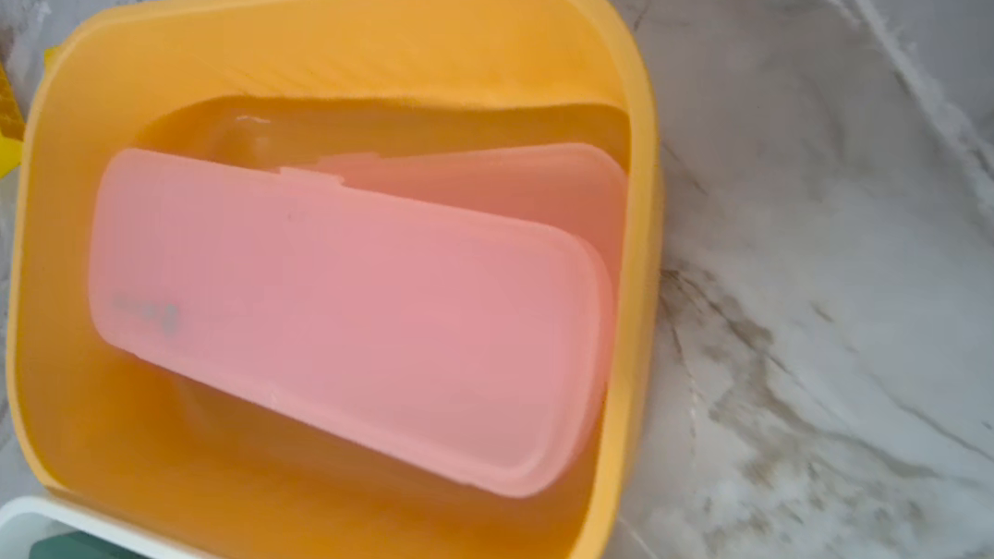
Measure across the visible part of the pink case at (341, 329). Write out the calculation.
Actual size ≈ 7.3 cm
Opposite edges: (320, 426), (373, 191)
Size in the image = √((373 − 320)² + (426 − 191)²) = 241 px
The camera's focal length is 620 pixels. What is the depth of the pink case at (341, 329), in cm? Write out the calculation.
Distance = focal length × actual size / size in the image = 620 × 7.3 / 241 = 18.8 cm
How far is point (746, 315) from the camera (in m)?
0.190
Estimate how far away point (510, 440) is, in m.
0.176
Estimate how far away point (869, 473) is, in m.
0.176
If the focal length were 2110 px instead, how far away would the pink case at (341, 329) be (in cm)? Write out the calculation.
Distance = focal length × actual size / size in the image = 2110 × 7.3 / 241 = 63.9 cm
